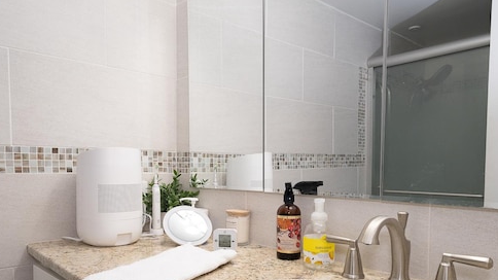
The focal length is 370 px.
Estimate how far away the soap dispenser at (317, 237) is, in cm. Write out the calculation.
Edges: (318, 197), (318, 268)
True size ≈ 17.3 cm
Size in pixels = 268 - 197 = 71 px
Depth = focal length · true size / size in pixels = 370 · 17.3 / 71 = 90.2 cm
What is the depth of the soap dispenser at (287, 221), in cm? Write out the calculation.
Edges: (289, 182), (289, 260)
True size ≈ 20.8 cm
Size in pixels = 260 - 182 = 78 px
Depth = focal length · true size / size in pixels = 370 · 20.8 / 78 = 98.7 cm
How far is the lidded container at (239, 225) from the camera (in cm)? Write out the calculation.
Edges: (238, 209), (238, 245)
True size ≈ 11.5 cm
Size in pixels = 245 - 209 = 36 px
Depth = focal length · true size / size in pixels = 370 · 11.5 / 36 = 118.2 cm
